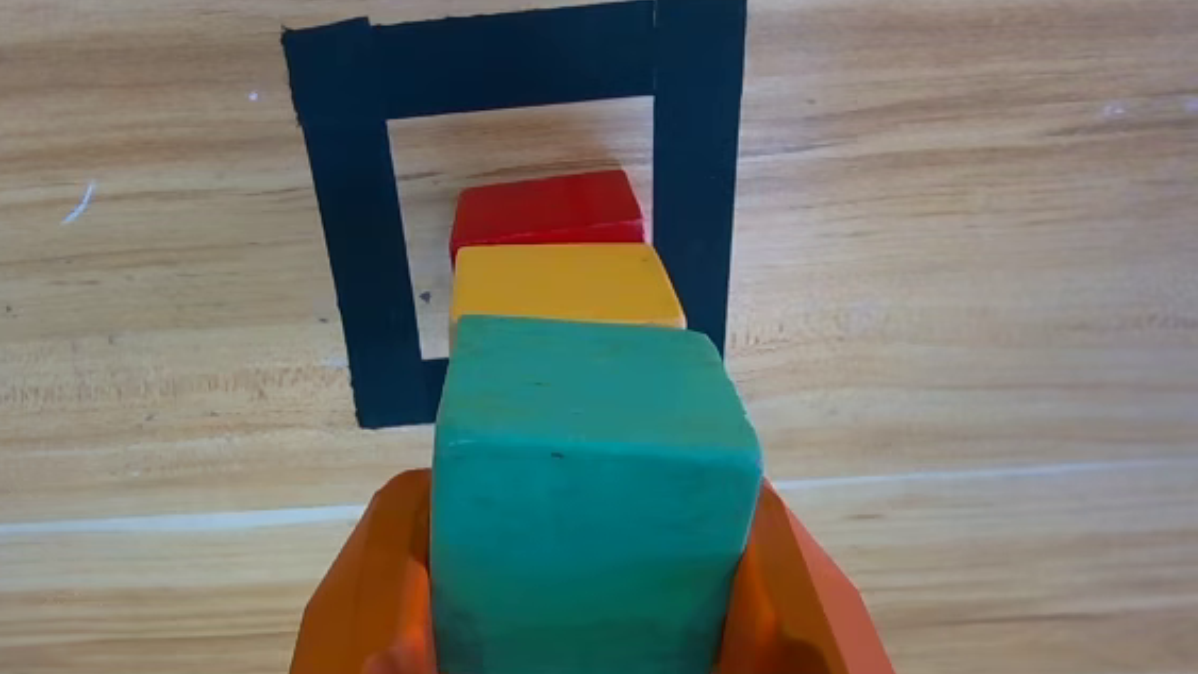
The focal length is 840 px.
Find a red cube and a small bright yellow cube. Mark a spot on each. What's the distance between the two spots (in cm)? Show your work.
Red cube: at (586, 207), depth ~ 17.8 cm
Small bright yellow cube: at (520, 281), depth ~ 14.9 cm
Gap in the image plane ~ 2.6 cm
Depth gap = 17.8 - 14.9 = 2.9 cm
Distance = sqrt(gap in the image plane**2 + depth gap**2) = sqrt(2.6**2 + 2.9**2) = 3.9 cm
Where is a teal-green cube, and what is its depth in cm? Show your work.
Pixel: (599, 462)
Opposite edges: (434, 494), (752, 514)
Size in pixels = sqrt((752 - 434)**2 + (514 - 494)**2) = 319 px
Physical size ~ 3.9 cm
Distance from the camera = focal length * physical size / size in pixels = 840 * 3.9 / 319 = 10.3 cm
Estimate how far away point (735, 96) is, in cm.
19.1
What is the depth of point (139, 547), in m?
0.26
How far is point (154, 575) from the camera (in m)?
0.27
